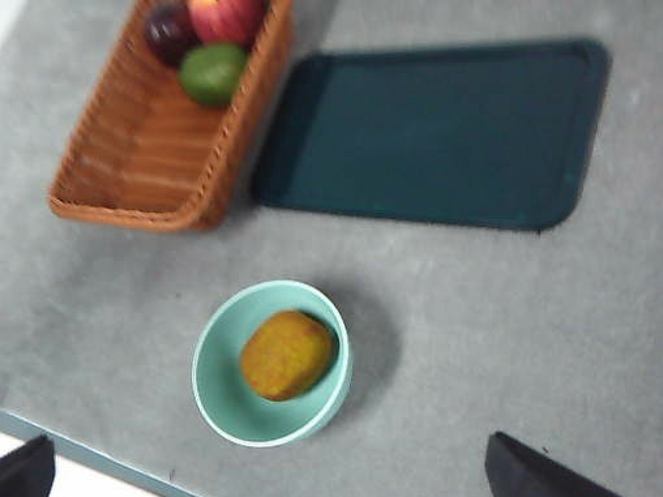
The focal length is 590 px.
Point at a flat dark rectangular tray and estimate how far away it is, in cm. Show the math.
Position in the image: (436, 131)
Endpoints: (276, 110), (593, 138)
Apparent size = √((593 - 276)² + (138 - 110)²) = 318 px
Actual size ≈ 27.1 cm
Depth = focal length × actual size / apparent size = 590 × 27.1 / 318 = 50.3 cm
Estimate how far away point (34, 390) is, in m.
0.573
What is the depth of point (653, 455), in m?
0.340
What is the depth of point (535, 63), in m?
0.456
